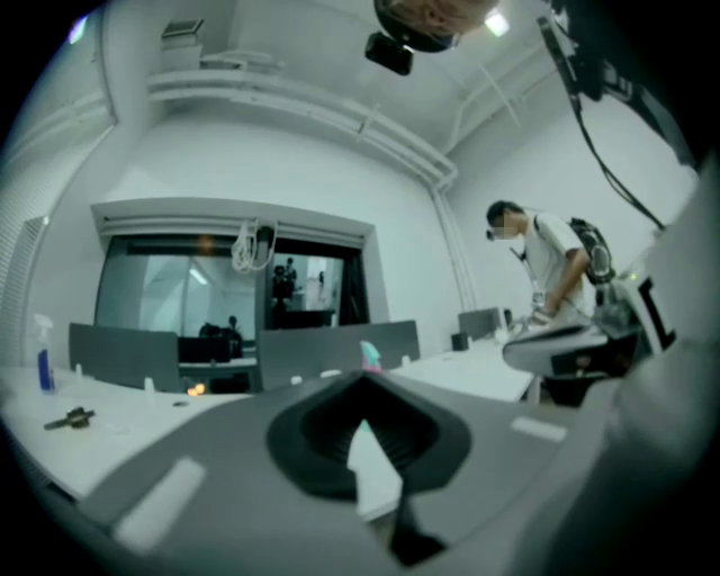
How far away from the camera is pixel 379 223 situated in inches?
52.14

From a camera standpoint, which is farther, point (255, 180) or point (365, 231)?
point (365, 231)

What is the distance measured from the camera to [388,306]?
1122 millimetres

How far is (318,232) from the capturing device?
121.5 centimetres

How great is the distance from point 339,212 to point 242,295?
0.959 metres

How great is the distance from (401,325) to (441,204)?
1.849m

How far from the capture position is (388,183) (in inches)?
62.98

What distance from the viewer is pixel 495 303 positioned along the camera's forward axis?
1.592m

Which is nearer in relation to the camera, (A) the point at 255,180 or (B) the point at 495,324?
(A) the point at 255,180

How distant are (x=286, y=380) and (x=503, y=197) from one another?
253.4 centimetres

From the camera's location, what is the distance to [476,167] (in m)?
1.696

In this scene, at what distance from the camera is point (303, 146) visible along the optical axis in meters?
1.187

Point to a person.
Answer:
[552,266]

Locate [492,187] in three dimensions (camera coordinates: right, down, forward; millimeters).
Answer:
(1572, -1223, 1557)

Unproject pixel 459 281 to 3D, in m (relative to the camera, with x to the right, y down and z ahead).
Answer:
(1.059, -0.074, 1.679)

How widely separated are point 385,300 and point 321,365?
2.089ft

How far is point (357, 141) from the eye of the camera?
1.387 meters

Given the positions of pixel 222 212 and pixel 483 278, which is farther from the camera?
pixel 483 278
